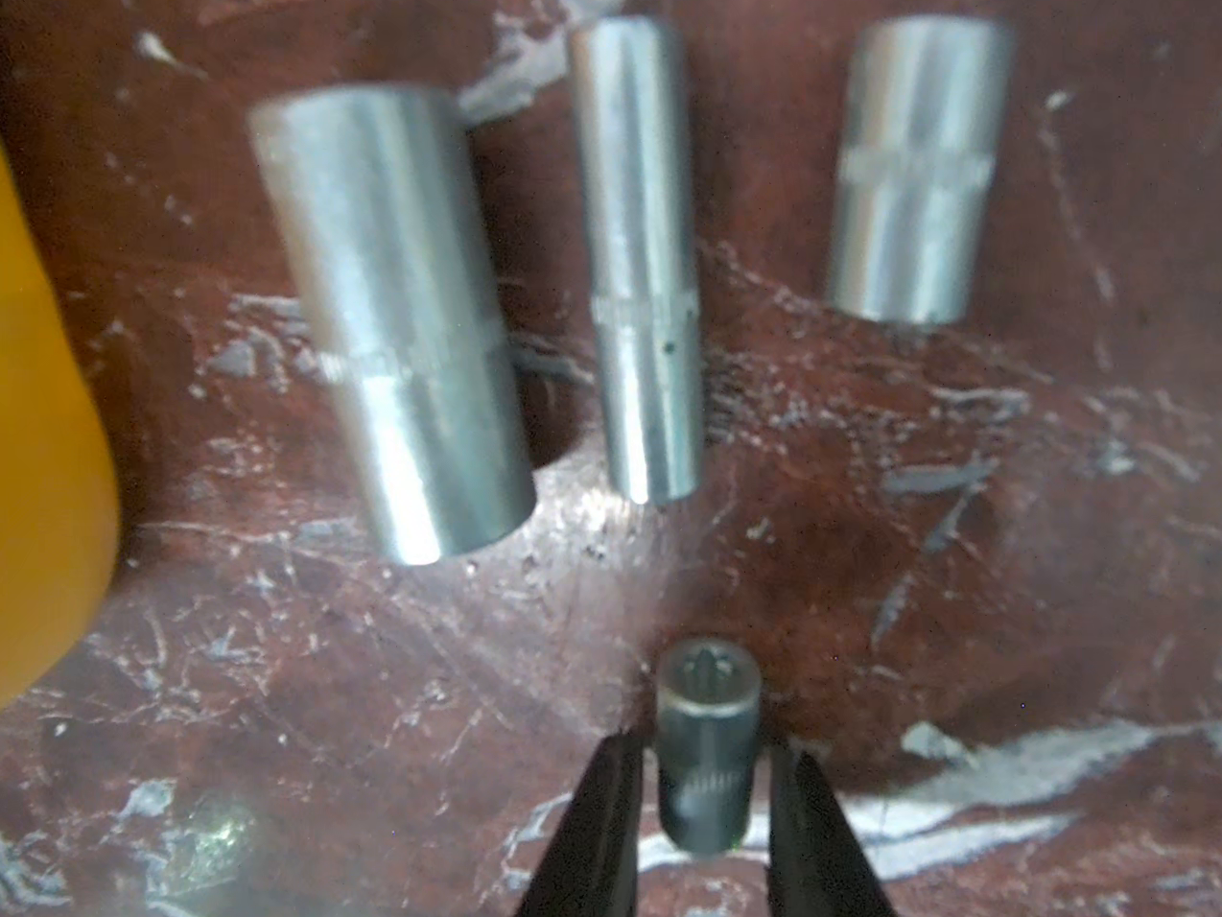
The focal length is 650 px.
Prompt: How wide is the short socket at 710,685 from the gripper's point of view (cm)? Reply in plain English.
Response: The real-world width of the short socket at 710,685 is close to 1.4 cm.

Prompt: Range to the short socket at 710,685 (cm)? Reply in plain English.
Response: The short socket at 710,685 sits 8.6 cm from the camera.

